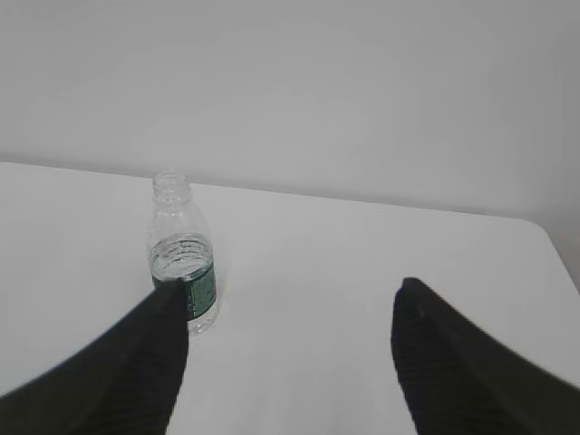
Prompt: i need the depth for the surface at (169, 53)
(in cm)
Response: I'd estimate 57.4 centimeters.

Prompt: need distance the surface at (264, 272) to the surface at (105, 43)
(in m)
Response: Around 0.357 meters.

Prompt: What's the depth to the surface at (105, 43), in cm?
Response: It's 57.8 centimeters away.

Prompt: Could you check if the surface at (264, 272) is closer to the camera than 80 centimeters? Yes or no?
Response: yes

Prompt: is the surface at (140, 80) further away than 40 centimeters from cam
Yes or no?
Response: yes

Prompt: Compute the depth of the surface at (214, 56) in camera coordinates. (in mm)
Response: It's about 568 millimeters away.

